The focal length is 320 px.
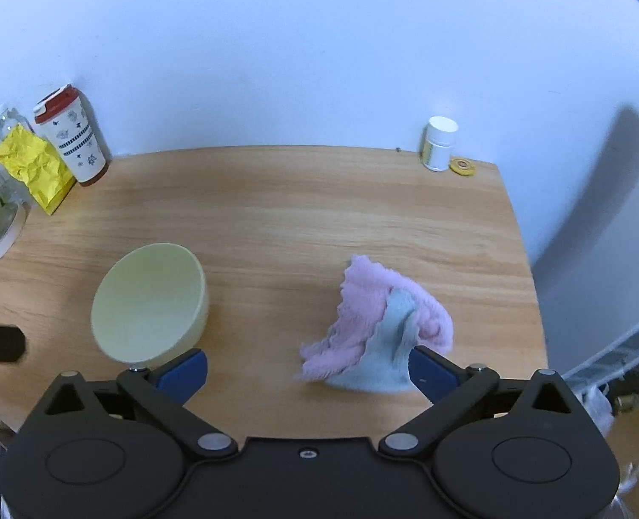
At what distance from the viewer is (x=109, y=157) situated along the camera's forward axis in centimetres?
49.4

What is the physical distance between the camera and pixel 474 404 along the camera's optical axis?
6.6 cm

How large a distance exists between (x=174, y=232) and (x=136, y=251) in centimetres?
10.4

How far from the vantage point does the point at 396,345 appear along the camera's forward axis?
0.247 m

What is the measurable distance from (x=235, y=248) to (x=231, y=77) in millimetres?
240

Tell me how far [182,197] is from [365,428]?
36.6 cm

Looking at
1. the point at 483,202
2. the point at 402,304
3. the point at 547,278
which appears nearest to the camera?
the point at 402,304

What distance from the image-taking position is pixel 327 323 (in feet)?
0.949

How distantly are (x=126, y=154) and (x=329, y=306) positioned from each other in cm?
48.0

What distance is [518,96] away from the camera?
1.064 ft

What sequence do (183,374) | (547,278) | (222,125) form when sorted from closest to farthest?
1. (183,374)
2. (222,125)
3. (547,278)

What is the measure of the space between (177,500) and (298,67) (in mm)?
428

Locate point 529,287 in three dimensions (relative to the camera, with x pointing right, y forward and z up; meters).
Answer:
(0.236, 0.297, -0.029)

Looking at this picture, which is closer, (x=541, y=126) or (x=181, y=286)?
(x=181, y=286)

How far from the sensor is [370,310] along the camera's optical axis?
0.258m

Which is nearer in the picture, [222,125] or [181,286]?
[181,286]

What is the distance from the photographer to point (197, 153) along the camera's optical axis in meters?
0.466

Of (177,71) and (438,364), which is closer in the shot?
(438,364)

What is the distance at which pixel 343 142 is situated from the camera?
444mm

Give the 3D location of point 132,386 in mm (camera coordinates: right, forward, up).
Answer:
(-52, 71, -34)

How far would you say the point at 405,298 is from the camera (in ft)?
0.862

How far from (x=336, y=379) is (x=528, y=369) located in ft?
0.625

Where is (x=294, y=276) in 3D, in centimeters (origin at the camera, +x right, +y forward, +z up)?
(-2.5, 32.1, -1.7)
